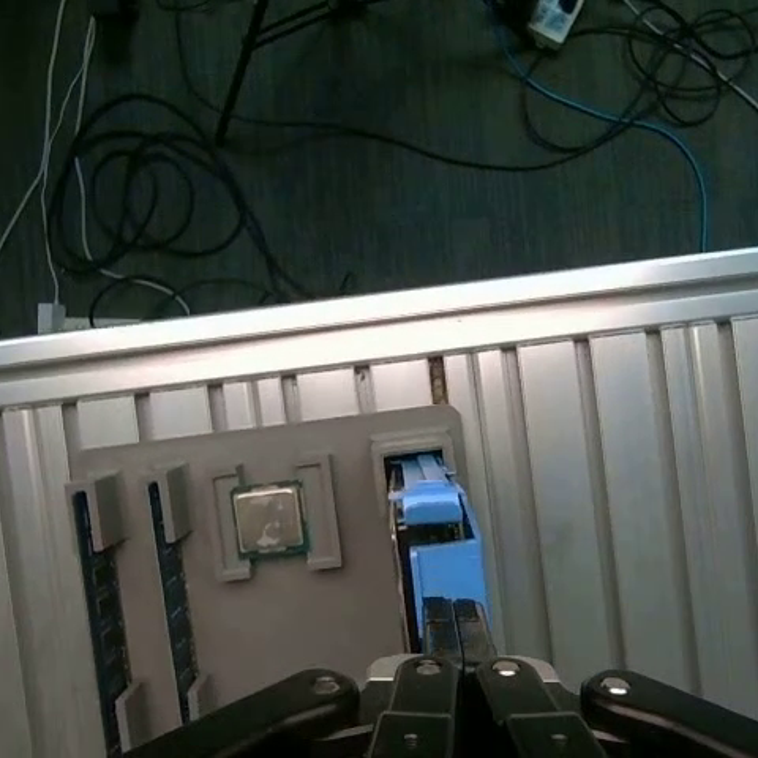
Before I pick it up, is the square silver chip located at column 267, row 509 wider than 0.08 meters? nope
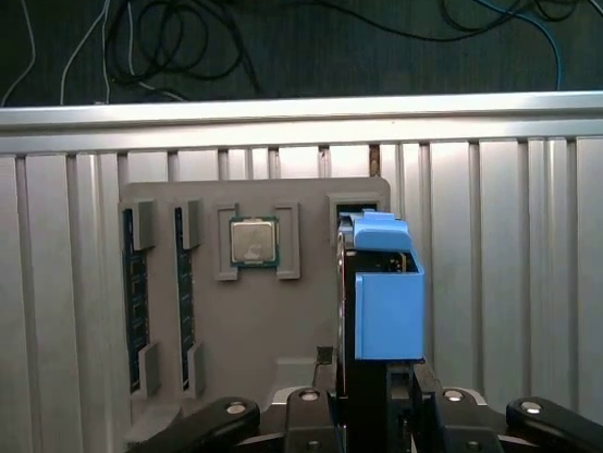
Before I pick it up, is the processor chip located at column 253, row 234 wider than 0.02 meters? yep
